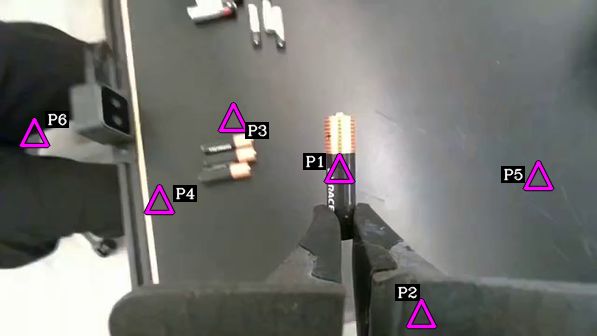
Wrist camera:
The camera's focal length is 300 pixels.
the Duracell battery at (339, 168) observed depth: 0.10m
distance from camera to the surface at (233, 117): 0.31m
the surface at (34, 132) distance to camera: 0.64m
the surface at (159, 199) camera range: 0.30m
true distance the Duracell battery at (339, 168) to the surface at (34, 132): 0.79m
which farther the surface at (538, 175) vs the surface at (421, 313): the surface at (538, 175)
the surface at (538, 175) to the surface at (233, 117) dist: 0.31m
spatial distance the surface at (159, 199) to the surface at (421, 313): 0.30m
